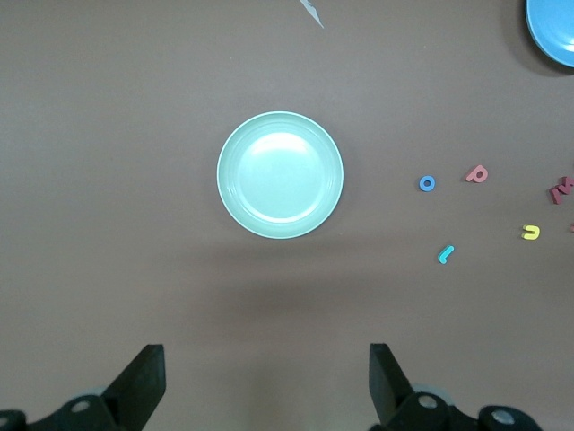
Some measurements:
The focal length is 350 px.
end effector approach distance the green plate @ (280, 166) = 0.41 meters
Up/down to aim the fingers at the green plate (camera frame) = Up
